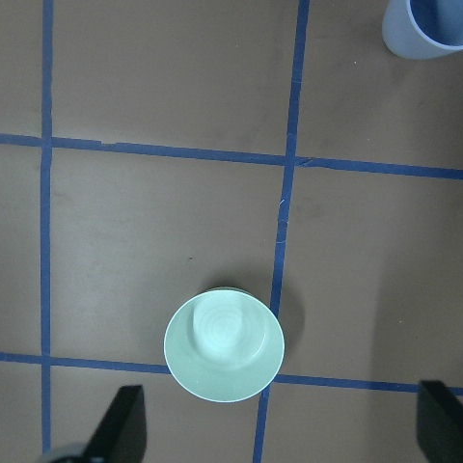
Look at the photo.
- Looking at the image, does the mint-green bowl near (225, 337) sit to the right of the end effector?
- No
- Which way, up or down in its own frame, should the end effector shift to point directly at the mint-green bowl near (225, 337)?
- Down
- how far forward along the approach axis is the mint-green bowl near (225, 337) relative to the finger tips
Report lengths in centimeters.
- 31.5 cm
